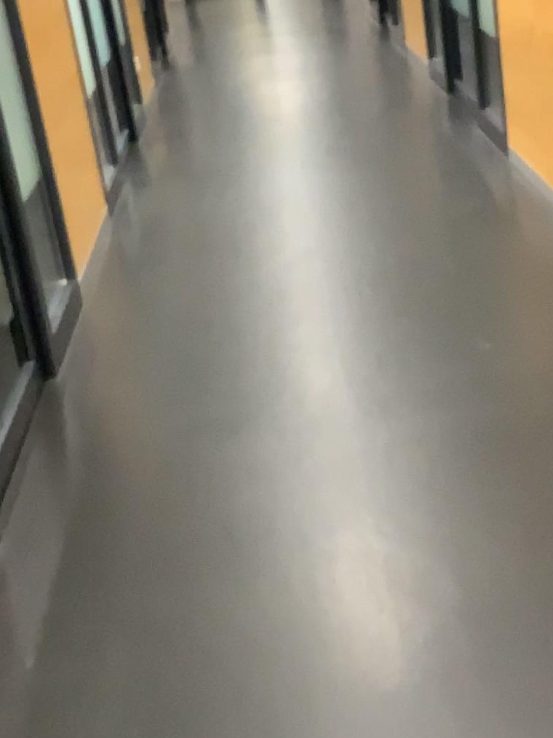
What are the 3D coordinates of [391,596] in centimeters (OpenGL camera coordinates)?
(23, -45, -238)

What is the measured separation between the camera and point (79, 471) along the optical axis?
3.06m

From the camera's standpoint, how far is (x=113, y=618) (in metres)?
2.45

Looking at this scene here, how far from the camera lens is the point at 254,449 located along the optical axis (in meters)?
3.03

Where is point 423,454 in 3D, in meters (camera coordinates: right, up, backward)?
(0.36, -0.21, -2.88)

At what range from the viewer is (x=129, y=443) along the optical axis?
3.16 metres

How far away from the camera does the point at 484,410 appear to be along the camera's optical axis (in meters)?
3.03

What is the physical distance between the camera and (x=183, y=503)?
2827mm

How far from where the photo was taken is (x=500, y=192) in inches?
183

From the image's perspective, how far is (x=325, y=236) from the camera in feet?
14.6

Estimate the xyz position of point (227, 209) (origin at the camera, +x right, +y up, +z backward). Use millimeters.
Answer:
(-208, 674, -4909)

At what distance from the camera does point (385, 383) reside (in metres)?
3.26

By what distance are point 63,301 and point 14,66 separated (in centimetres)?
89
